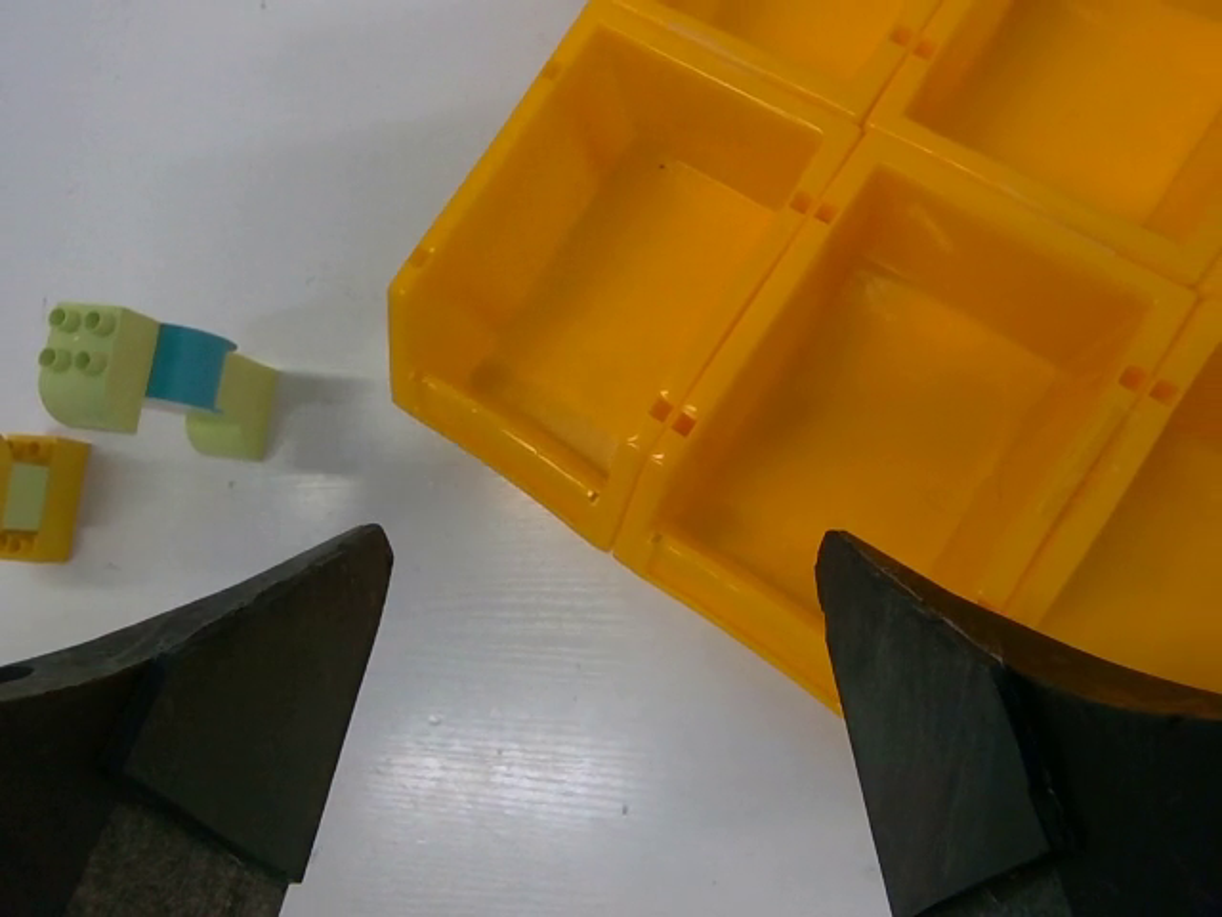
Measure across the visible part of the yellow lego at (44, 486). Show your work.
Physical span ≈ 6.2 cm
Edge pixels: (44, 436), (44, 560)
Span in the image = 560 - 436 = 124 px
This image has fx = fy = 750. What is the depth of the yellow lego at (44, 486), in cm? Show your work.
Depth = focal length · physical span / span in the image = 750 · 6.2 / 124 = 37.5 cm
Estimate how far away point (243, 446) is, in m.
0.357
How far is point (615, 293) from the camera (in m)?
0.344
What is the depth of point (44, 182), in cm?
42.1
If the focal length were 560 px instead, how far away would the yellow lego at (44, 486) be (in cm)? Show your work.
Depth = focal length · physical span / span in the image = 560 · 6.2 / 124 = 28.0 cm
